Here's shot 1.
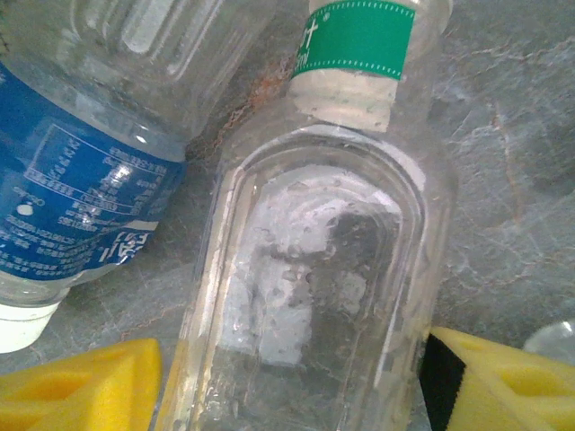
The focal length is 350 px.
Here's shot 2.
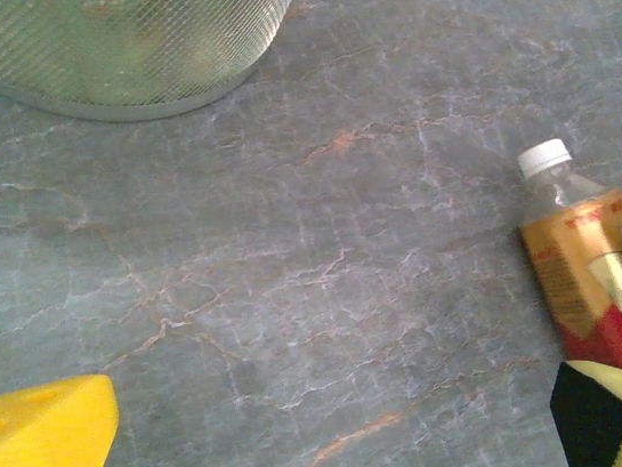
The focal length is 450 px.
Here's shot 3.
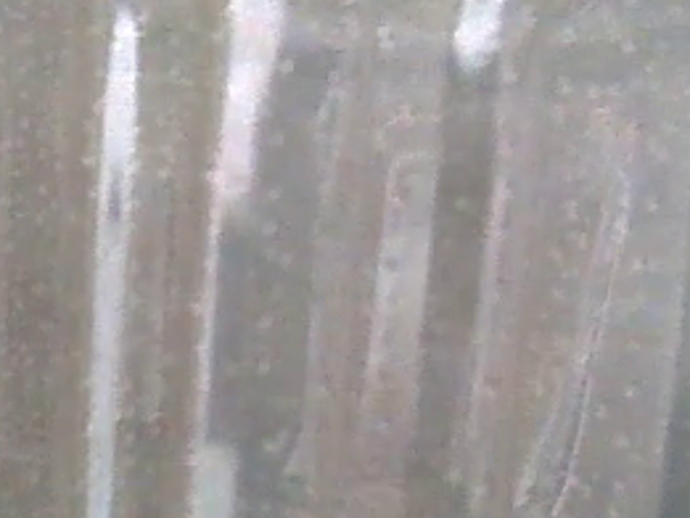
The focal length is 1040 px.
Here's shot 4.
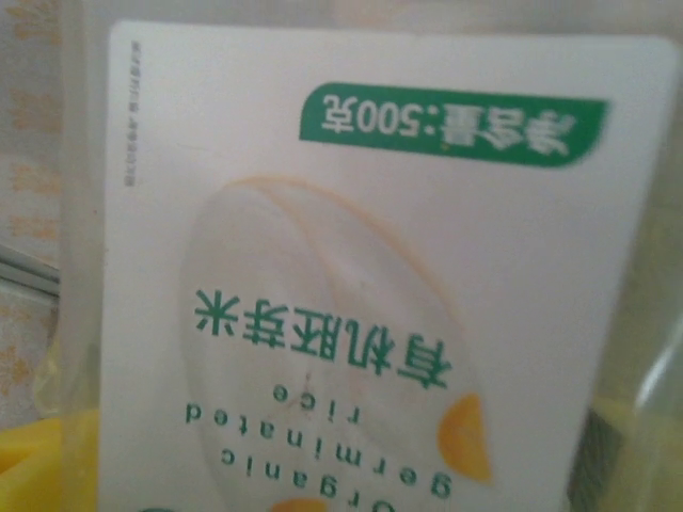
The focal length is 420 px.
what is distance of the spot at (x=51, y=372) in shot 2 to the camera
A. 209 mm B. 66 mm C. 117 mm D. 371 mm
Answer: A.
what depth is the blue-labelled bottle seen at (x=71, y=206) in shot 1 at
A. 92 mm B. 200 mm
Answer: A.
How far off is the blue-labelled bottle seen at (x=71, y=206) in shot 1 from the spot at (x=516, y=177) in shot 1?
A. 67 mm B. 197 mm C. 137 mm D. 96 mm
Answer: C.
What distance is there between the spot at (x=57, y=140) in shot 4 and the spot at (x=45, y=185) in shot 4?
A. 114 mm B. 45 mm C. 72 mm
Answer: C.
